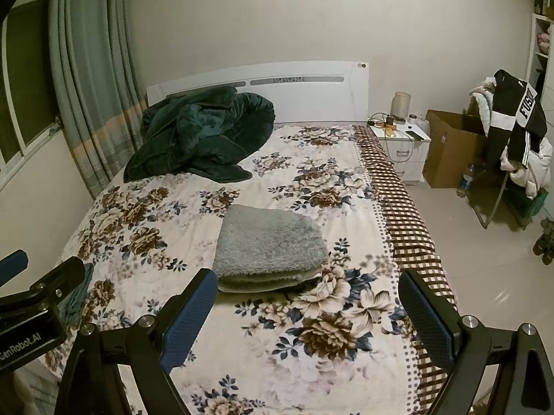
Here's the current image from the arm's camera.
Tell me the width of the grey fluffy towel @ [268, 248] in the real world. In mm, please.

315 millimeters.

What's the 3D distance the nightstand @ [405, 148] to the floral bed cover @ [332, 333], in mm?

1387 millimeters.

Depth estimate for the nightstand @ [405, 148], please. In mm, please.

1579 millimeters.

